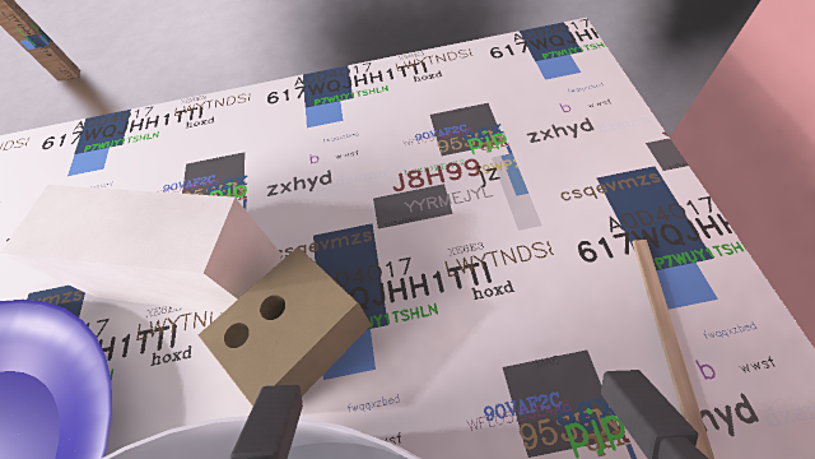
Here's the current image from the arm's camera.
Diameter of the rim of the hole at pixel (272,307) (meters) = 0.015
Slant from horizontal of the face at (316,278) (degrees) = 0
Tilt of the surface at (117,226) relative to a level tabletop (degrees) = 0
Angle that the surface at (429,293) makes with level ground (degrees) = 0
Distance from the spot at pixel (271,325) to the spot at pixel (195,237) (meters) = 0.065
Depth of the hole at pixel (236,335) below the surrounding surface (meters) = 0.009
